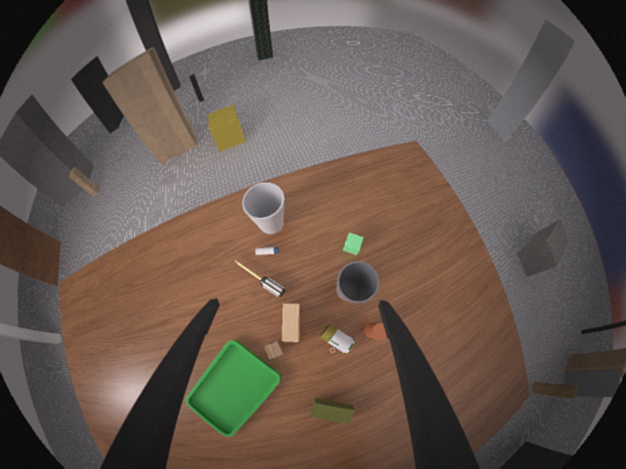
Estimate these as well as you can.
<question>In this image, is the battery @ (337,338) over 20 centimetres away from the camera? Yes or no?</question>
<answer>yes</answer>
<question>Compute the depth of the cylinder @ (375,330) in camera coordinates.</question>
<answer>34.3 centimetres</answer>
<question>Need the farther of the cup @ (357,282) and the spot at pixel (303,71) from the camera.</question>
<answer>the spot at pixel (303,71)</answer>
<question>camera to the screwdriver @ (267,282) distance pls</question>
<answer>41.4 centimetres</answer>
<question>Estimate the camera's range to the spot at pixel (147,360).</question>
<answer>34.8 centimetres</answer>
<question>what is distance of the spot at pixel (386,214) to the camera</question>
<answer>49.6 centimetres</answer>
